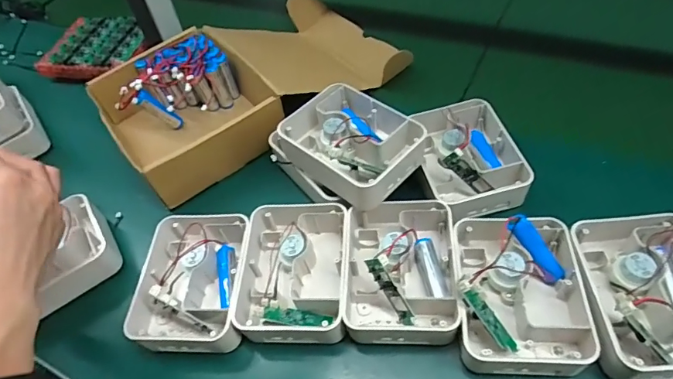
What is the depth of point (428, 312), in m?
0.39
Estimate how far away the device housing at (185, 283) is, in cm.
44.6
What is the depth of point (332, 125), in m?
0.44
